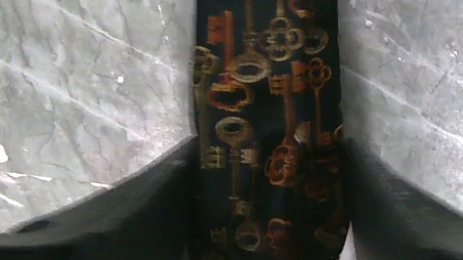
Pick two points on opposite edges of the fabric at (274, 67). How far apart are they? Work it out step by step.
True size ≈ 4.1 cm
Edge pixels: (194, 67), (338, 67)
Size in pixels = 338 - 194 = 144 px
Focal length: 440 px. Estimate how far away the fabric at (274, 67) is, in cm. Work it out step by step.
Distance = focal length · true size / size in pixels = 440 · 4.1 / 144 = 12.5 cm
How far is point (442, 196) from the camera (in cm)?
15.5
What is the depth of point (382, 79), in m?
0.144
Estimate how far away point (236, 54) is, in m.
0.124
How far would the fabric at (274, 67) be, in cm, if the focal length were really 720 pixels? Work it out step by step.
Distance = focal length · true size / size in pixels = 720 · 4.1 / 144 = 20.5 cm
